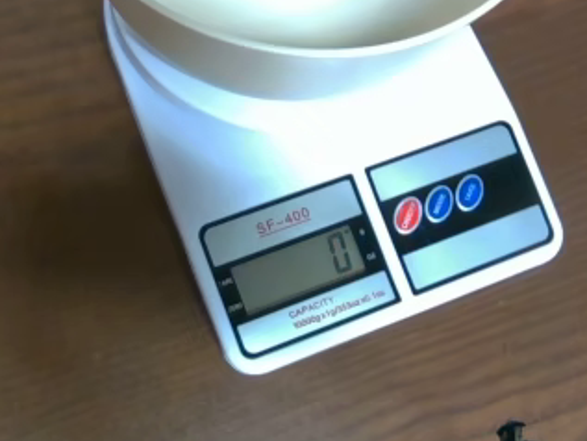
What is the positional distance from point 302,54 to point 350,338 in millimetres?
127

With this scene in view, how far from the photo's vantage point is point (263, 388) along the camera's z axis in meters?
0.241

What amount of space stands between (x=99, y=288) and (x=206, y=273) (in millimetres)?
48

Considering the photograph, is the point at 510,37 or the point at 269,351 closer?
the point at 269,351

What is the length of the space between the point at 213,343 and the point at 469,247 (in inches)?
4.41

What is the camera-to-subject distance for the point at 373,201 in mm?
252

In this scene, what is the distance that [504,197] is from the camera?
26.4 cm

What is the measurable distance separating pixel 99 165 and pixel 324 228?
0.332 feet

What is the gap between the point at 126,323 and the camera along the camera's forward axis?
0.783ft

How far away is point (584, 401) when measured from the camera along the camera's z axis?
0.859 feet

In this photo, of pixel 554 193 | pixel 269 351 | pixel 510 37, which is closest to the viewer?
pixel 269 351

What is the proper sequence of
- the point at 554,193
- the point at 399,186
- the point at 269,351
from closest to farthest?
the point at 269,351 < the point at 399,186 < the point at 554,193

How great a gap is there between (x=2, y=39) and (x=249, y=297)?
0.165m

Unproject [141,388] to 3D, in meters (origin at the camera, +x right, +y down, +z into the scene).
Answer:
(-0.061, 0.067, 0.232)

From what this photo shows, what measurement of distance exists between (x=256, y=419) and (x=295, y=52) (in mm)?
143

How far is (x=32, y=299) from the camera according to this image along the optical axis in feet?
0.771

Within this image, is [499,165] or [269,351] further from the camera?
[499,165]

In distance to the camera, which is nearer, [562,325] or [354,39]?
[354,39]

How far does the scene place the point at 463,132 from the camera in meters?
0.266

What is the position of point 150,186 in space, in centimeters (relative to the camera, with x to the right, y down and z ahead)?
(-6.2, -1.5, 25.8)

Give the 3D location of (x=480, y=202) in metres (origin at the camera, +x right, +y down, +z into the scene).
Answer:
(0.076, -0.007, 0.261)

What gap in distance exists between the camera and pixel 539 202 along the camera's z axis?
26.6 cm

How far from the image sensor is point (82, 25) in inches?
10.84
